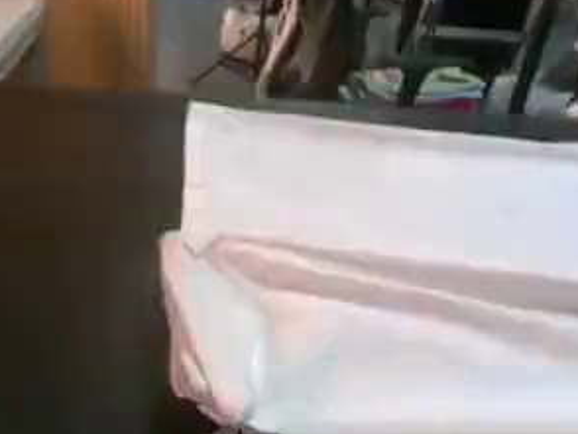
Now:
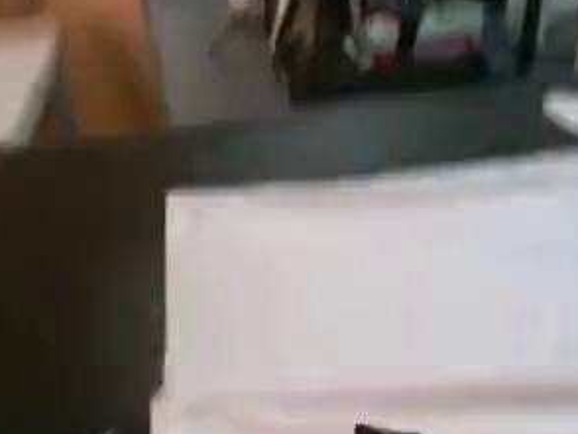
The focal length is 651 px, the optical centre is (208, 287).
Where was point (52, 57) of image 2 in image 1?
[36, 12]
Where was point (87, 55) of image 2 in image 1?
[73, 24]
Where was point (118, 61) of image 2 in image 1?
[107, 36]
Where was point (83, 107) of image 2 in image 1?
[59, 80]
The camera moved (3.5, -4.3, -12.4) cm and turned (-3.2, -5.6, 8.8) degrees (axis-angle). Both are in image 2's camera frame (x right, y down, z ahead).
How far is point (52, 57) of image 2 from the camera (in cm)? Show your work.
Same point in image 1: (36, 12)
Lens distortion: small
Without the rotation = (36, 12) rotated by (3.2, 5.6, -8.8) degrees = (57, 0)
Parallax in y = 0 - 57 = -57 px
Pixels from centre = 0 - 287 = -287 px
Depth = (focal length * move down - pixels from centre * move ahead) / parallax = (651 * (-4.3) - (-287) * (-12.4)) / (-57) = (-2799.3 - 3558.8) / (-57) = -6358.1 / (-57) = 111.5 cm
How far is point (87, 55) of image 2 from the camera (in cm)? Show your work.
Same point in image 1: (73, 24)
Lens distortion: small
Without the rotation = (73, 24) rotated by (3.2, 5.6, -8.8) degrees = (94, 5)
Parallax in y = 5 - 55 = -50 px
Pixels from centre = 5 - 287 = -282 px
Depth = (focal length * move down - pixels from centre * move ahead) / parallax = (651 * (-4.3) - (-282) * (-12.4)) / (-50) = (-2799.3 - 3496.8) / (-50) = -6296.1 / (-50) = 125.9 cm
